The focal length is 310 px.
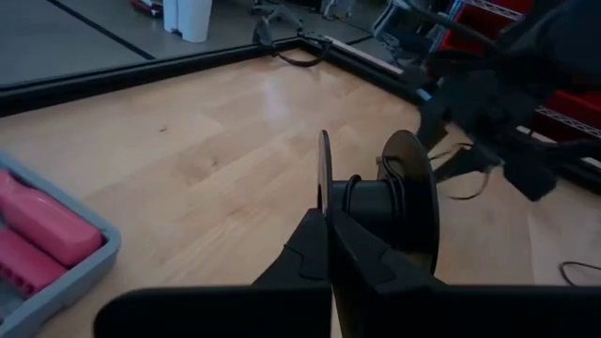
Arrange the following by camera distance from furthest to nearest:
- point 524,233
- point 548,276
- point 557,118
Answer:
point 557,118 → point 524,233 → point 548,276

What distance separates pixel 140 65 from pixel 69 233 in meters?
0.266

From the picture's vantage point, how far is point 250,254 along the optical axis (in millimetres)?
233

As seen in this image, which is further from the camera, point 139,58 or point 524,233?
point 139,58

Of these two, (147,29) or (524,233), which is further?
(147,29)

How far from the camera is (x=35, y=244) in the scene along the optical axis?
0.571ft

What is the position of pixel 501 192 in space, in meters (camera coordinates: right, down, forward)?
(0.275, 0.028, 0.416)

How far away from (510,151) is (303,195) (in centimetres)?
19.9

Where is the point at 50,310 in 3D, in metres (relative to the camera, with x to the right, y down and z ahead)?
(-0.130, 0.072, 0.156)

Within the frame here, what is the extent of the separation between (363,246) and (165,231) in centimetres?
19.4

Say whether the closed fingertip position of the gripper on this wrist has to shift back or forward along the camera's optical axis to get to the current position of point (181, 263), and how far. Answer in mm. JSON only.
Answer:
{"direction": "forward", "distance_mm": 103}

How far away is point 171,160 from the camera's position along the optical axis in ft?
0.943

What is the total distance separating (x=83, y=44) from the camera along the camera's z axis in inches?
77.90

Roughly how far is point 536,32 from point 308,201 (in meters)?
0.233

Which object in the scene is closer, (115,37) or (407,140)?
(407,140)

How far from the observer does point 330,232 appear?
0.088 meters

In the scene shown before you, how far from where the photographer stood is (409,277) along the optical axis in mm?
61

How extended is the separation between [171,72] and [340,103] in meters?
0.253

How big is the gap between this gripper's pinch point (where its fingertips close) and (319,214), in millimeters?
11

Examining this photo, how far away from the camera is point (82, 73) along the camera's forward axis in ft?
1.053

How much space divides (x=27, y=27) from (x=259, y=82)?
7.857ft

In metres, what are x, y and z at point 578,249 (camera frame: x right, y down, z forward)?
(0.331, 0.093, 0.360)

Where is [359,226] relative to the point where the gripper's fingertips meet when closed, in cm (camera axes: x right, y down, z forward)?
(0.7, -0.3, -2.0)

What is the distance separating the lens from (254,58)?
53.5cm

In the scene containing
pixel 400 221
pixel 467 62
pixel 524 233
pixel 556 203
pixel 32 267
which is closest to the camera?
pixel 400 221

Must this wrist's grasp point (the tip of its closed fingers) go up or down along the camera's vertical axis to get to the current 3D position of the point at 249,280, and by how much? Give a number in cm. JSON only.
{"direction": "down", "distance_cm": 5.9}

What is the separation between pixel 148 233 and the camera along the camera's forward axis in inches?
8.78
